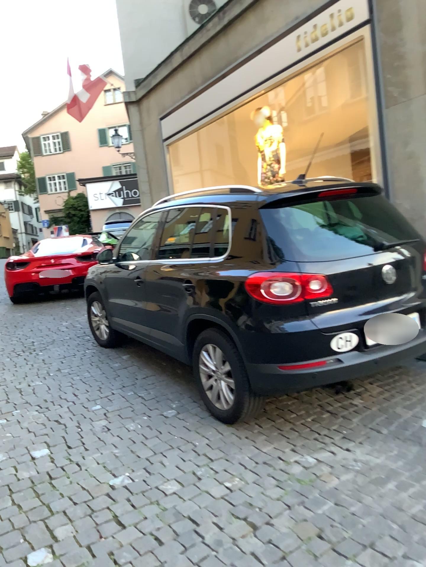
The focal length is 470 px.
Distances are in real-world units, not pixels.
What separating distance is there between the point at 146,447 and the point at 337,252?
1719 mm

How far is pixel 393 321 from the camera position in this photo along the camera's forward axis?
2.97 m

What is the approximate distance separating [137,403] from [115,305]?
54.1 inches

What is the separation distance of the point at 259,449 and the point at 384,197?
2.64 meters

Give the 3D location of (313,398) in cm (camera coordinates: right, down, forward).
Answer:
(76, 92, 355)

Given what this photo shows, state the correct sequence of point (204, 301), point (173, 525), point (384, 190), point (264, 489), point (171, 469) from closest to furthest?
point (173, 525) → point (264, 489) → point (171, 469) → point (204, 301) → point (384, 190)

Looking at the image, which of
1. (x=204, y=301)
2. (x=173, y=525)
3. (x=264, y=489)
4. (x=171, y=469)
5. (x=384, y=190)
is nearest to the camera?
(x=173, y=525)

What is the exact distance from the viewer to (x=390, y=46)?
3988mm

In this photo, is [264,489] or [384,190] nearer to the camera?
[264,489]

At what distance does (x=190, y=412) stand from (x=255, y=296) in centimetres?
117

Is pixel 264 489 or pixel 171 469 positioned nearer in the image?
pixel 264 489

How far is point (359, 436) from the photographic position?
296 centimetres

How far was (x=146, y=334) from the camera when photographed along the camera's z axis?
4.41 meters

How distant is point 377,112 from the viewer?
420 cm

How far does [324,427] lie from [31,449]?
1.91 m

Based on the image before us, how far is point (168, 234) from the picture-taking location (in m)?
4.03

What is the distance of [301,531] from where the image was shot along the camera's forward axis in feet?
6.90

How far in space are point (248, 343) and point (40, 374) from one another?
2.59 m

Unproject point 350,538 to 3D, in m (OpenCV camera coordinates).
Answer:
(0.60, 1.14, 2.05)

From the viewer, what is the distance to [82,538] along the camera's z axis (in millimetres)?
2141

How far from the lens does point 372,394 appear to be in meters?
3.57

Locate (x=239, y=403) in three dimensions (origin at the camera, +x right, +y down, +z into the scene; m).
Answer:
(0.19, 0.85, 3.19)

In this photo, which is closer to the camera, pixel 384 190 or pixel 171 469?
pixel 171 469
